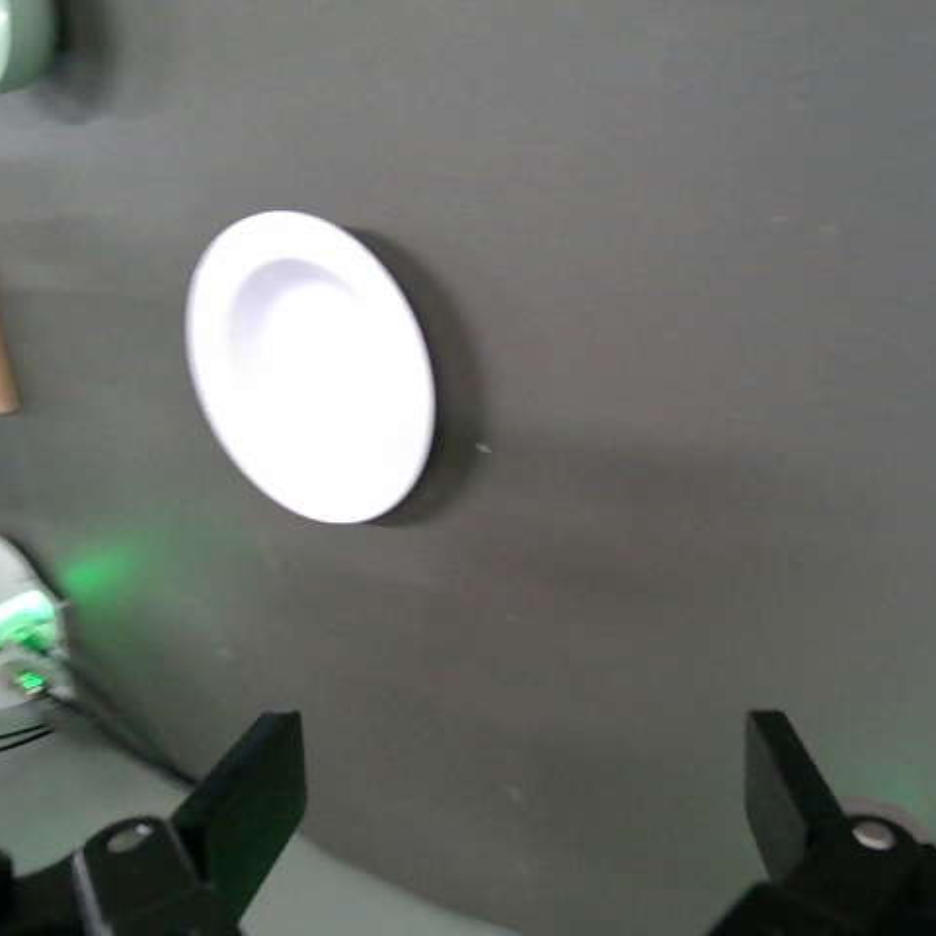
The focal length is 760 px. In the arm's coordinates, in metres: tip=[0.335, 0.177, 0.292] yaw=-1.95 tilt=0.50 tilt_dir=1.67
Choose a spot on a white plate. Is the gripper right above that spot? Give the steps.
White plate: pixel (305, 342)
Spot straight below the gripper: (767, 412)
Error right in the picture ≈ -0.329 m
Error up in the picture ≈ 0.021 m
Picture right, in the arm's axes = (cos(yaw), sin(yaw)) = (cos(-1.95), sin(-1.95)) = (-0.370, -0.929)
Picture up, in the arm's axes = (-sin(yaw), cos(yaw)) = (0.929, -0.370)
Move = error right × picture right + error up × picture up = -0.329 × (-0.370, -0.929) + 0.021 × (0.929, -0.370) = (0.141, 0.298) m
Target = tip + move = (0.335, 0.177) + (0.141, 0.298) = (0.476, 0.475) m
Length of the move = √(0.141² + 0.298²) = 0.330 m
Lined up (within 0.02 m)? 0.330 ≥ 0.02, so no
